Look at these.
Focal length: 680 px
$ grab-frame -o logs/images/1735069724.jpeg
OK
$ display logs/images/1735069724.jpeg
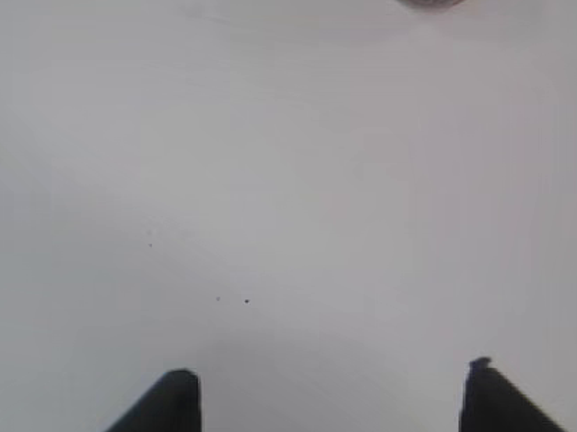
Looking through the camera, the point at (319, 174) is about 31.9 centimetres away.
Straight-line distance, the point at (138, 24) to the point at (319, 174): 10.3 centimetres.
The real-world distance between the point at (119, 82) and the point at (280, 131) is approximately 7.3 centimetres.
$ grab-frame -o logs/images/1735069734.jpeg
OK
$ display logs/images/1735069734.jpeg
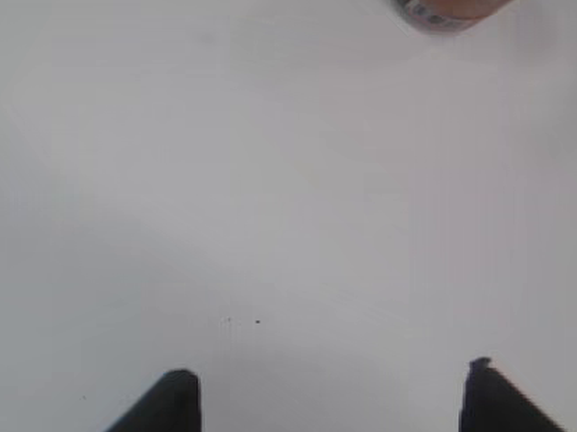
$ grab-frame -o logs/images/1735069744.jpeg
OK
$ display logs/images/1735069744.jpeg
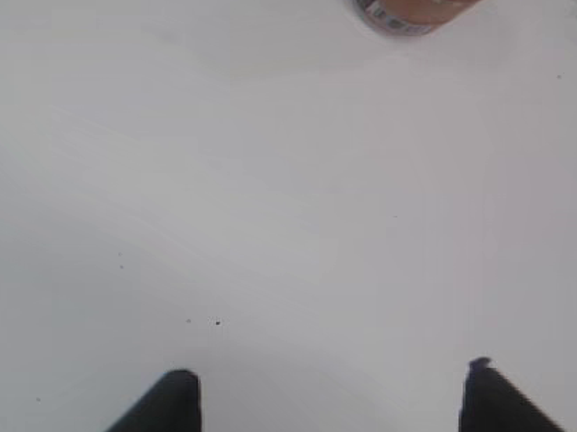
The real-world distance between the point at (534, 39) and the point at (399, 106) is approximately 8.2 centimetres.
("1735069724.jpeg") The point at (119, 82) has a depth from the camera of 30.2 centimetres.
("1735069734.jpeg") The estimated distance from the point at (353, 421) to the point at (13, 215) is 17.8 centimetres.
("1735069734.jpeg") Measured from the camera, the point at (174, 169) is 31.0 centimetres away.
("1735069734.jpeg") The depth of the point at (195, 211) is 31.1 centimetres.
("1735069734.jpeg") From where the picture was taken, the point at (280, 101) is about 31.9 centimetres away.
